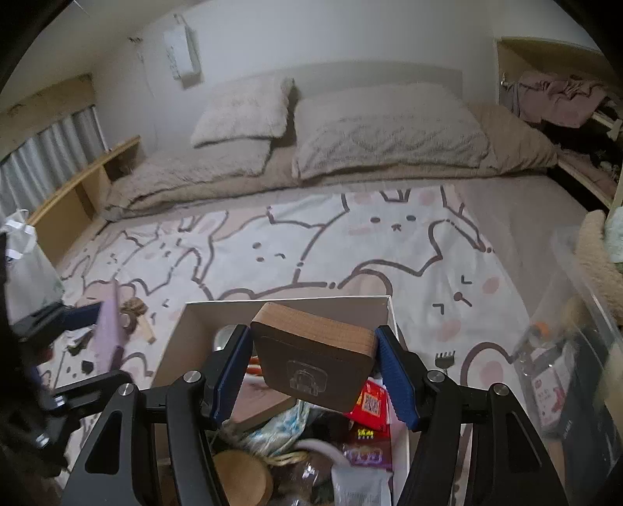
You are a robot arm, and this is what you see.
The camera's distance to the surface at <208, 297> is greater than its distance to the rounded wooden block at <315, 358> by 0.339 meters.
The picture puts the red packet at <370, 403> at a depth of 0.228 meters.
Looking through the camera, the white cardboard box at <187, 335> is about 0.278 meters away.
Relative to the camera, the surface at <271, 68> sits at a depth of 0.776 meters.
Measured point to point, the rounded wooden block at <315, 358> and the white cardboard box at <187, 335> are 0.246 meters apart.
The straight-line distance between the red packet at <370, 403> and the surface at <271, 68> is 1.191 meters.
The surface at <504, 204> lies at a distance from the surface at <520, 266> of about 0.250 meters.
